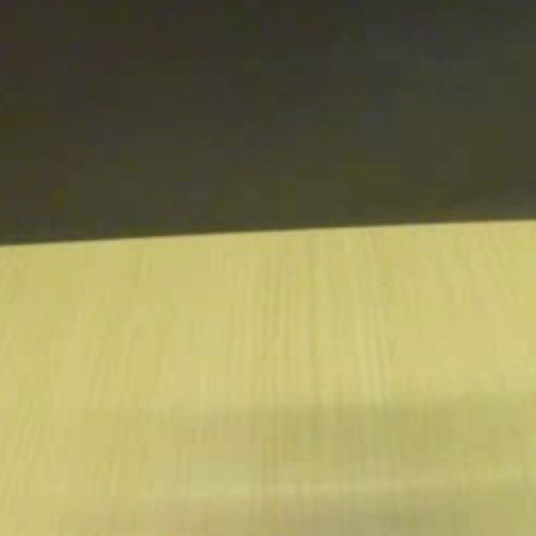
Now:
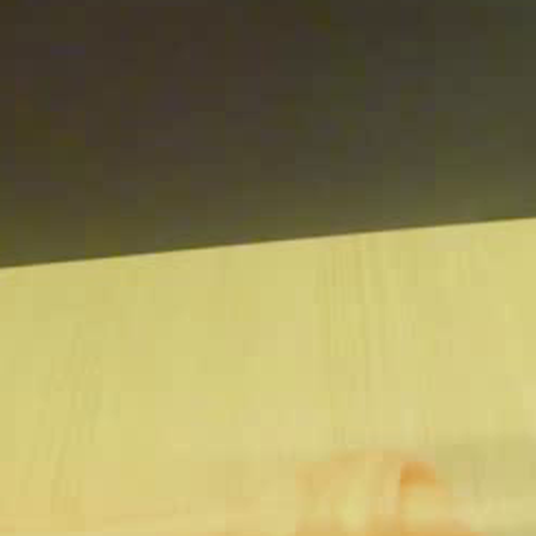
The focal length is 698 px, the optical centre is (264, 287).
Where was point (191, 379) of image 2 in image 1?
[87, 399]
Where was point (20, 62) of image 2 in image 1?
out of view
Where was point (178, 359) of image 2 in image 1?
[74, 373]
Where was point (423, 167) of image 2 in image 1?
[402, 145]
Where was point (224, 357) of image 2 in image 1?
[132, 373]
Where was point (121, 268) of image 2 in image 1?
[23, 256]
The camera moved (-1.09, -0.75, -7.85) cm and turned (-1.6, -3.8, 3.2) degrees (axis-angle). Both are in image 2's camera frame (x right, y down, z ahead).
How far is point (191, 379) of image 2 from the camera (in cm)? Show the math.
In image 1: (87, 399)
Lens distortion: too large to triangulate
Estimated depth ≈ 33.3 cm
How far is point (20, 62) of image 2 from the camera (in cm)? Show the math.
In image 1: out of view, so can't triangulate
Estimated depth ≈ 31.1 cm
